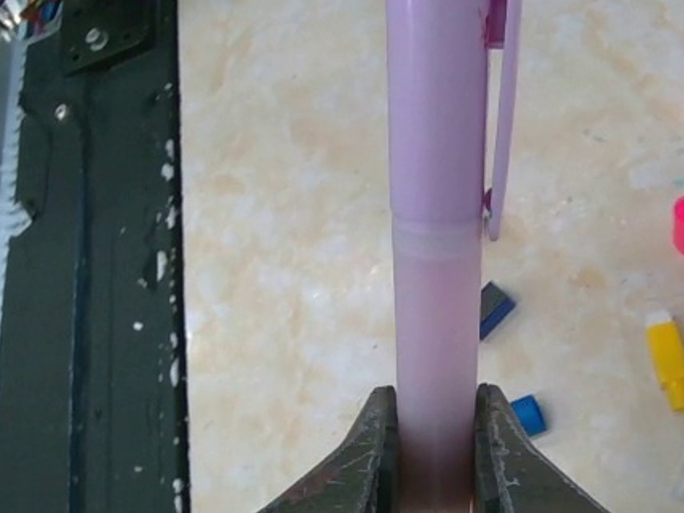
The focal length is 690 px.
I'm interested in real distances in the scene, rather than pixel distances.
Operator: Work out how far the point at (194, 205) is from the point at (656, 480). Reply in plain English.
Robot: A straight line from the point at (194, 205) to the point at (656, 480) would be 29 cm long.
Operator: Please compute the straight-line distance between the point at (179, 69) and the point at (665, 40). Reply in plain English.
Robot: As the crow flies, the point at (179, 69) to the point at (665, 40) is 29 cm.
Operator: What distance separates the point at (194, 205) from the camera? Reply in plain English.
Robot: The camera is separated from the point at (194, 205) by 42 cm.
